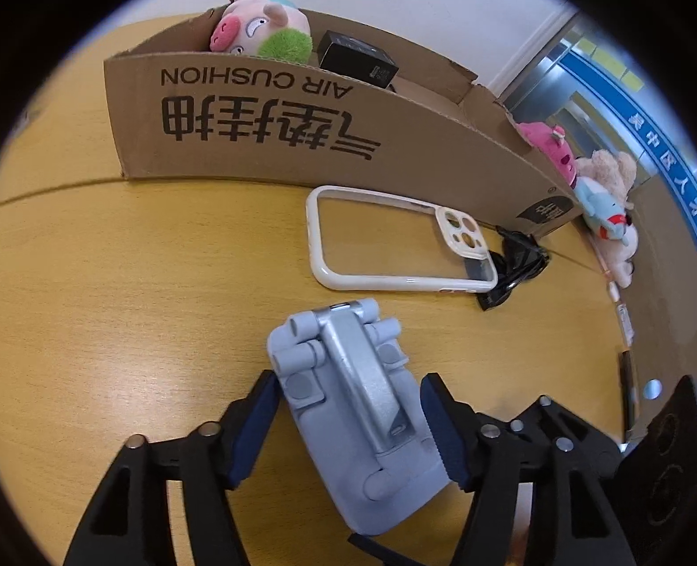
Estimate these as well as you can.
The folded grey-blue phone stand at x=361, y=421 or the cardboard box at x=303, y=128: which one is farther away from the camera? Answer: cardboard box
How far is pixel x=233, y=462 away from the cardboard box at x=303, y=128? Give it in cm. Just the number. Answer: 15.3
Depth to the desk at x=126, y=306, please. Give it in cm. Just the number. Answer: 10.5
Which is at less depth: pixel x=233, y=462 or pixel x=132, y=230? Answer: pixel x=233, y=462
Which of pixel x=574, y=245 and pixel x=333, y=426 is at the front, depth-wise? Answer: pixel x=333, y=426
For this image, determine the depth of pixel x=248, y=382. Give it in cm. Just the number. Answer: 11.5
